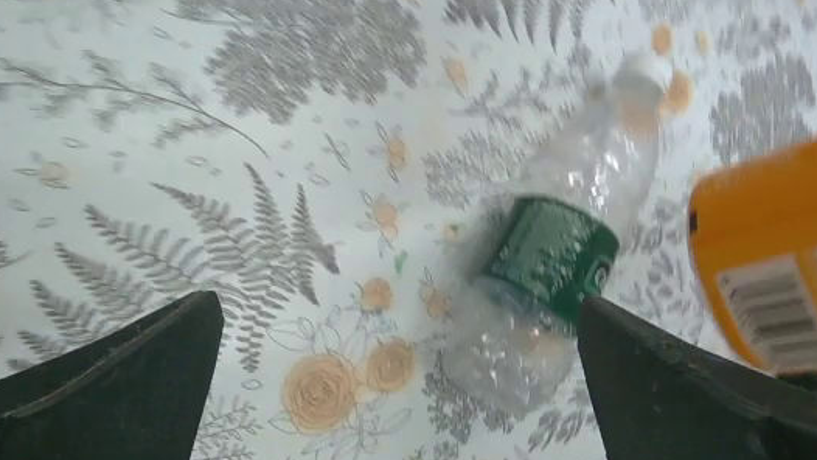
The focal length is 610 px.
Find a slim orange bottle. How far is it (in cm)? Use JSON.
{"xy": [799, 238], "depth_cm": 15.1}
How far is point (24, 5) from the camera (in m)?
0.25
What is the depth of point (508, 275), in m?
0.31
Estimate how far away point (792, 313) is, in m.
0.16
